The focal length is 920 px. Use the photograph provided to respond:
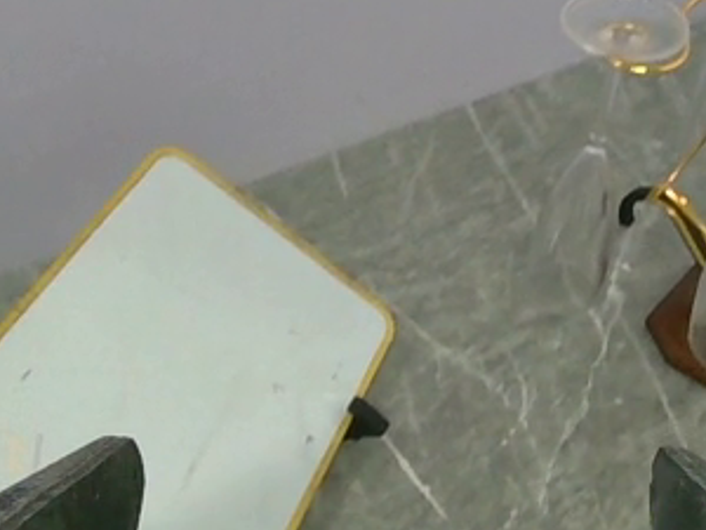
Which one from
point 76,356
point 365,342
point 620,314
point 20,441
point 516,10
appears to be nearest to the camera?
point 20,441

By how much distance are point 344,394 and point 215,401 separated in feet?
0.31

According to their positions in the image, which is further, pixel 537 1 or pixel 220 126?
pixel 537 1

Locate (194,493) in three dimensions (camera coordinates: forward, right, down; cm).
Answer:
(53.9, -9.3, 13.5)

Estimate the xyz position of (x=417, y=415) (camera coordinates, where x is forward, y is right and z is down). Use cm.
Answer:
(65.2, 4.7, 10.8)

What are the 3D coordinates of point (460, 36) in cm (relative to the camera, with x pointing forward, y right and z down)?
(86.0, 9.9, -20.7)

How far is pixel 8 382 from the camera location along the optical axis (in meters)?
0.52

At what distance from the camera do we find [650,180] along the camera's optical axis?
2.733ft

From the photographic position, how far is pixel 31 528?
0.350 feet

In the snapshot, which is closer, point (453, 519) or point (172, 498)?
point (172, 498)

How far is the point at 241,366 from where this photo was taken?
0.60 meters

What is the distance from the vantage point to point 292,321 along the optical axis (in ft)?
2.09

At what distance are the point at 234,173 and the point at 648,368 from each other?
390mm

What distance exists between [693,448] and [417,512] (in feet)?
0.66

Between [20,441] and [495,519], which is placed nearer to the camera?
[20,441]

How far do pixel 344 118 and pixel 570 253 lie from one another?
29.8 cm

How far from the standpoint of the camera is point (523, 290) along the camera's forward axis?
29.00 inches

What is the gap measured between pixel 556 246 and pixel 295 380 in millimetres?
198

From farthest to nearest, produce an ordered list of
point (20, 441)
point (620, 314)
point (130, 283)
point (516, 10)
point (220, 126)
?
point (516, 10) > point (220, 126) > point (620, 314) > point (130, 283) > point (20, 441)

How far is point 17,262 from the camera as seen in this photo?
2.513 ft

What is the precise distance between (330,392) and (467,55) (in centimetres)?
39.9

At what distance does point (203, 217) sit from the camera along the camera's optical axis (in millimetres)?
638

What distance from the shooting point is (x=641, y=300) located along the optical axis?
72.8cm
